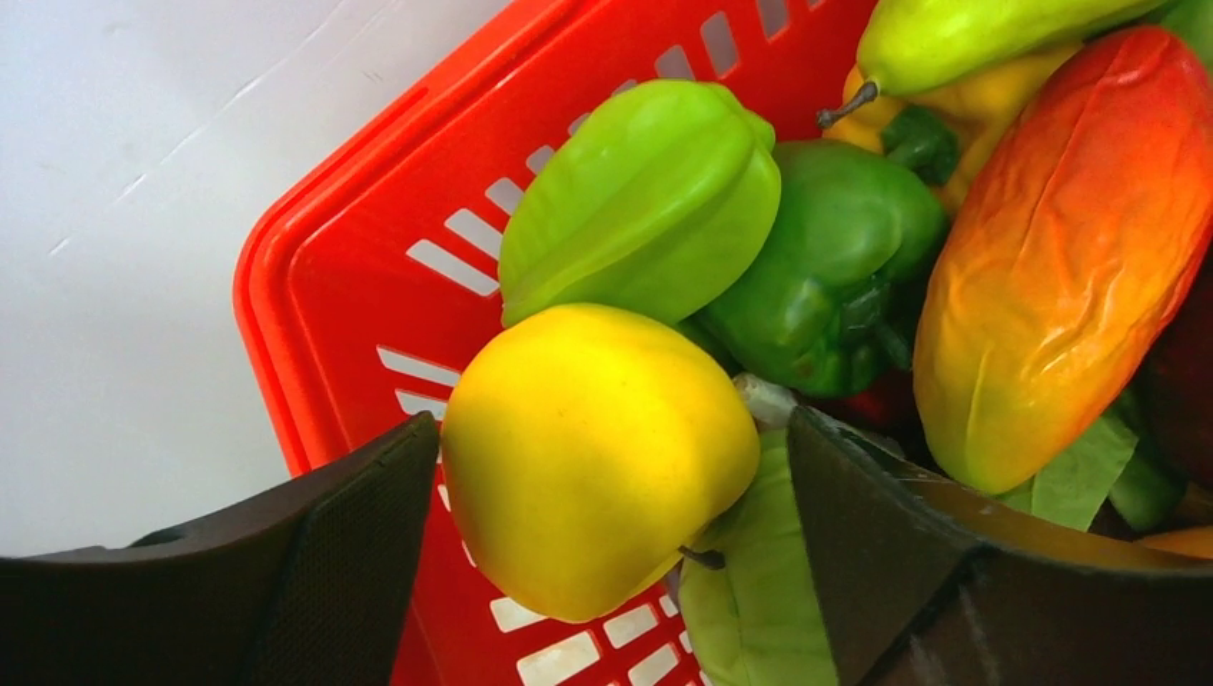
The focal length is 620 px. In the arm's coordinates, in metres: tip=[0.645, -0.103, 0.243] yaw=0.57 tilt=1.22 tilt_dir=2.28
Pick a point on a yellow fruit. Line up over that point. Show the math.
Yellow fruit: at (600, 435)
Going straight down, the gripper lands at: (616, 423)
Error right in the image ≈ 0.004 m
Error up in the image ≈ -0.006 m
Image right, in the arm's axes = (cos(yaw), sin(yaw)) = (cos(0.57), sin(0.57)) = (0.842, 0.540)
Image up, in the arm's axes = (-sin(yaw), cos(yaw)) = (-0.540, 0.842)
Move = error right × image right + error up × image up = 0.004 × (0.842, 0.540) + (-0.006) × (-0.540, 0.842) = (0.007, -0.003) m
Goal = tip + move = (0.645, -0.103) + (0.007, -0.003) = (0.652, -0.106) m
Distance to move = √(0.007² + (-0.003)²) = 0.008 m
Already lined up (within 0.02 m)? 0.008 < 0.02, so yes
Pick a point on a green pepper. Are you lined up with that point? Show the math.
Green pepper: at (814, 317)
Going straight down, the gripper lands at: (616, 423)
Error right in the image ≈ 0.047 m
Error up in the image ≈ 0.029 m
Image right, in the arm's axes = (cos(yaw), sin(yaw)) = (cos(0.57), sin(0.57)) = (0.842, 0.540)
Image up, in the arm's axes = (-sin(yaw), cos(yaw)) = (-0.540, 0.842)
Move = error right × image right + error up × image up = 0.047 × (0.842, 0.540) + 0.029 × (-0.540, 0.842) = (0.024, 0.050) m
Goal = tip + move = (0.645, -0.103) + (0.024, 0.050) = (0.669, -0.053) m
Distance to move = √(0.024² + 0.050²) = 0.055 m
Lined up (within 0.02 m)? 0.055 ≥ 0.02, so no
